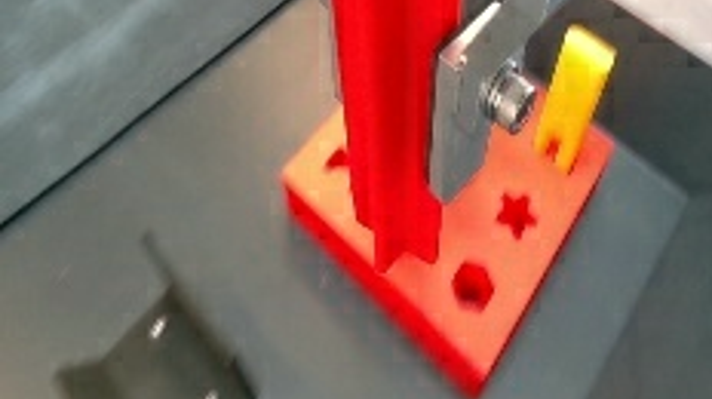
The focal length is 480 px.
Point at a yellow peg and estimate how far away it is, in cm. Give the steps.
Pixel: (584, 62)
Edges: (550, 92), (593, 107)
Span in pixels = √((593 - 550)² + (107 - 92)²) = 46 px
Real span ≈ 3.7 cm
Distance from the camera = focal length × real span / span in pixels = 480 × 3.7 / 46 = 38.6 cm
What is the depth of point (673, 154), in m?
0.494
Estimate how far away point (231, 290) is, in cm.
45.3
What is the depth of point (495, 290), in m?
0.399
